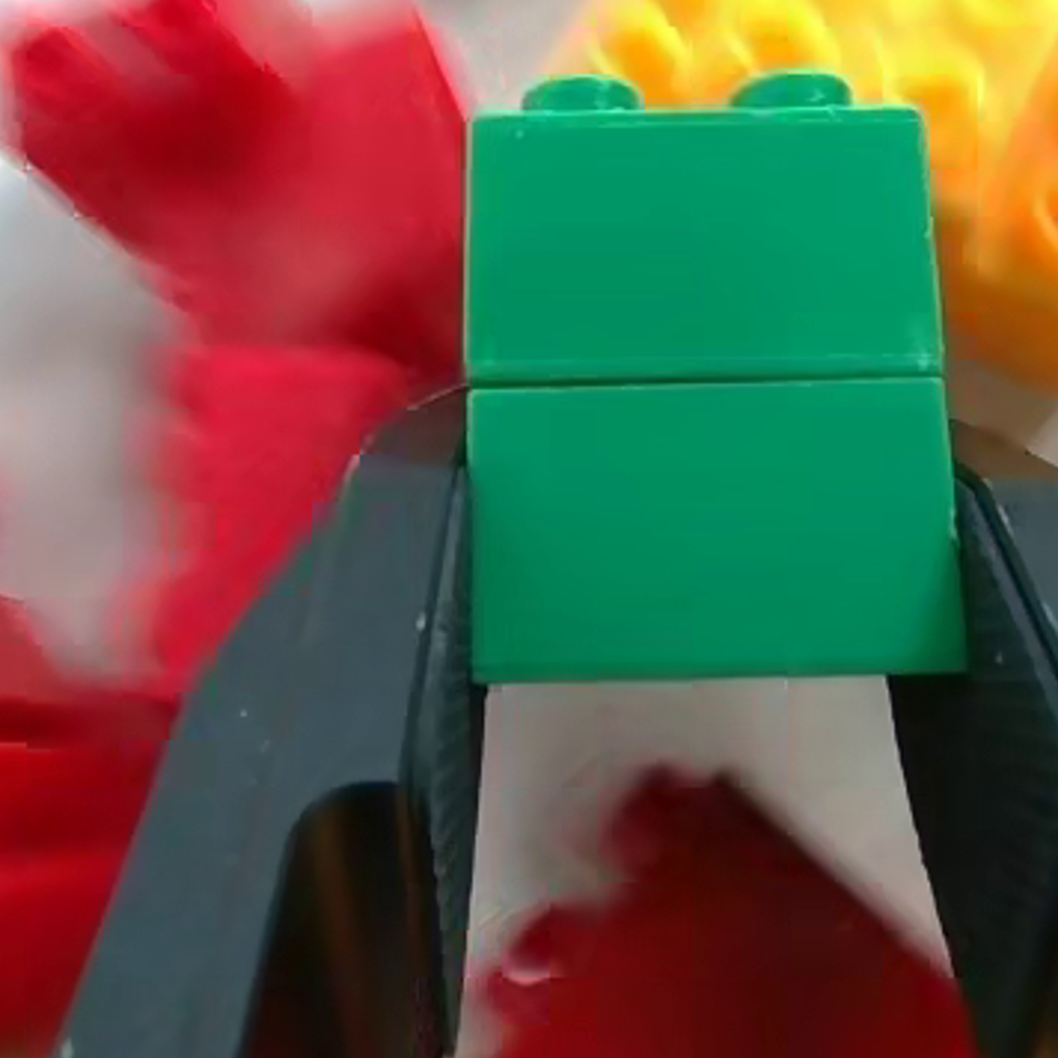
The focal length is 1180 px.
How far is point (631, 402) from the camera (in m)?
0.079
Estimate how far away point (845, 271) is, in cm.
8.0
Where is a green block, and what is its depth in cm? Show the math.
Pixel: (667, 530)
Edge pixels: (711, 386), (719, 677)
Size in pixels = sqrt((719 - 711)**2 + (677 - 386)**2) = 291 px
True size ~ 1.9 cm
Depth = focal length * true size / size in pixels = 1180 * 1.9 / 291 = 7.7 cm
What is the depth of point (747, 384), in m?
0.079
